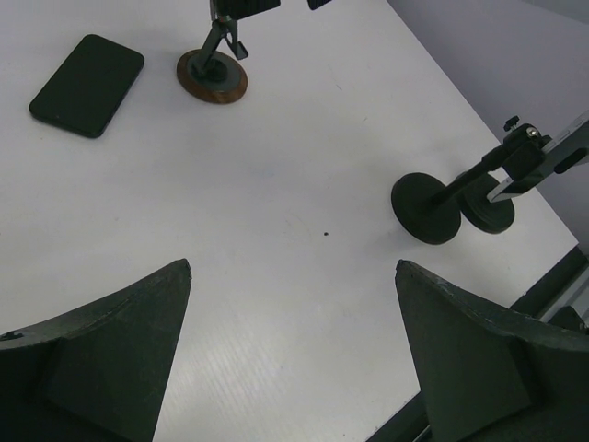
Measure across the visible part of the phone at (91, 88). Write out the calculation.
Real span ≈ 7.5 cm
Opposite edges: (58, 68), (119, 105)
Apparent span = √((119 − 58)² + (105 − 68)²) = 71 px
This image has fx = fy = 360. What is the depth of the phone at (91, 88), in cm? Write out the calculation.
Distance = focal length × real span / apparent span = 360 × 7.5 / 71 = 38.0 cm
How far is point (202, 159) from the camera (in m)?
0.424
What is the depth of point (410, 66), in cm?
69.3
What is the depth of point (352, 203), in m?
0.482
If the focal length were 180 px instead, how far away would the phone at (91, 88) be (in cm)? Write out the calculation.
Distance = focal length × real span / apparent span = 180 × 7.5 / 71 = 19.0 cm
